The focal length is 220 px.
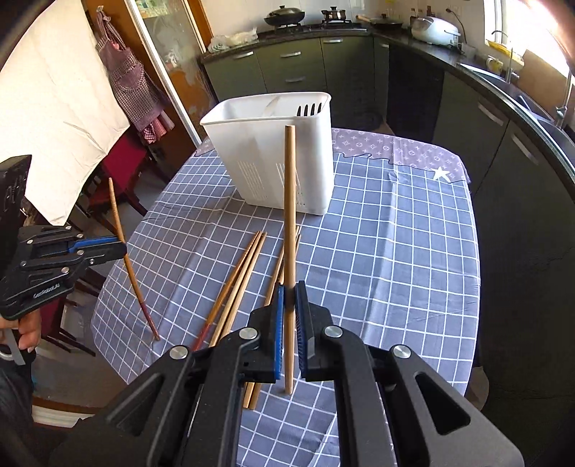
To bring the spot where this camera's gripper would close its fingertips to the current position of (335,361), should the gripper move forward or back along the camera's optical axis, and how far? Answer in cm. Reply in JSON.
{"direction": "back", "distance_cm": 6.1}

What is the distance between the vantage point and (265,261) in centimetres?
28.9

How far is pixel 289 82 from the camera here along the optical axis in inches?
55.13

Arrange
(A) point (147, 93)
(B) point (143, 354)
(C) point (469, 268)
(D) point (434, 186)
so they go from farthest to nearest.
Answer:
1. (A) point (147, 93)
2. (D) point (434, 186)
3. (B) point (143, 354)
4. (C) point (469, 268)

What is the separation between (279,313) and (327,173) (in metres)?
0.194

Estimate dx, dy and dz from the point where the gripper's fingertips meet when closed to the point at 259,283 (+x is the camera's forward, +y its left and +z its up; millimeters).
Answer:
(145, 34, -23)

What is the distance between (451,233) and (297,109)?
10.40 inches

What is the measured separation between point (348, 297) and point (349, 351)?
185 mm

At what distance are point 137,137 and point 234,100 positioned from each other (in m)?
1.379

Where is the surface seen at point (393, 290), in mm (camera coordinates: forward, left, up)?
(234, -127, -62)

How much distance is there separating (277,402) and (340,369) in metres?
0.191

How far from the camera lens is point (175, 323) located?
26.4 centimetres

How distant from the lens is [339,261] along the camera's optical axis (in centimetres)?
26.7

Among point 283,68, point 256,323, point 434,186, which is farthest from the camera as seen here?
point 283,68

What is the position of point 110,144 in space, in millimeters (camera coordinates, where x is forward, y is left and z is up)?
(799, 901, 478)

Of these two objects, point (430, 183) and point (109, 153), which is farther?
point (109, 153)

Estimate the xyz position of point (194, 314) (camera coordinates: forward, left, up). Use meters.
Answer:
(0.268, 0.122, -0.104)

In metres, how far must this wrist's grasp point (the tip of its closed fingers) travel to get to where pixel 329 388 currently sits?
0.146

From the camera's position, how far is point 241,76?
133.2 cm

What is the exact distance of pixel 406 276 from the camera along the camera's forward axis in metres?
0.238

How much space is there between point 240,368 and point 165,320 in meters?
0.269

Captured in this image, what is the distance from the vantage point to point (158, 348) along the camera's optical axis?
0.246 metres

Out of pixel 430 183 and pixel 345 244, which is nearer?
pixel 345 244

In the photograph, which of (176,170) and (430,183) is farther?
(176,170)

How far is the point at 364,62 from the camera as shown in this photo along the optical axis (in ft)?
3.959

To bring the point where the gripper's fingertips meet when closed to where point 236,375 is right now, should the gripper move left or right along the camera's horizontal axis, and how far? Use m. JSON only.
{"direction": "left", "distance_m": 0.017}

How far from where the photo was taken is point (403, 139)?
369 mm
